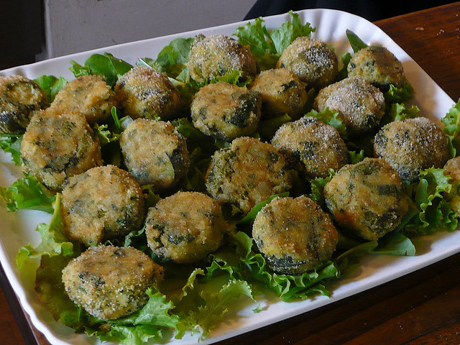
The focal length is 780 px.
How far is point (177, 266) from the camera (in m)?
0.42
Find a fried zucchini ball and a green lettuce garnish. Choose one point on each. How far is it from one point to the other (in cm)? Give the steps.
Fried zucchini ball: at (111, 280), depth ≈ 38.8 cm
Green lettuce garnish: at (283, 281), depth ≈ 40.3 cm
Offset in the image plane ≈ 8.6 cm
Depth offset = 40.3 − 38.8 = 1.5 cm
Straight-line distance = √(offset in the image plane² + depth offset²) = √(8.6² + 1.5²) = 8.7 cm
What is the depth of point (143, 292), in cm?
39.0
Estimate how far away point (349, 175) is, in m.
0.44
